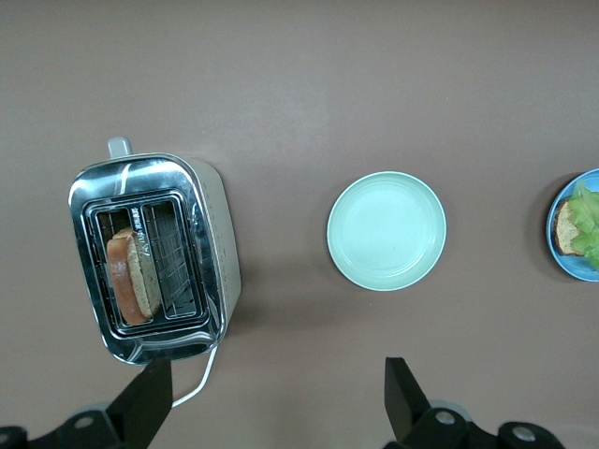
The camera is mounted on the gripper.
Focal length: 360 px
1. Report the longest visible dimension of the slice near (134,278). Report lengths in mm.
104 mm
2. Estimate depth: the plate near (387,226). Report lengths in mm.
611 mm
3. From this vantage point, how far off is the toaster? Report lengths in mm.
408 mm
4. will need to grip the slice near (134,278), how wide is it
Report lengths in mm.
50 mm
5. Would the plate near (387,226) go between two walls 130 mm apart?
no
6. What's the depth to the slice near (134,278)? Report lengths in mm.
387 mm
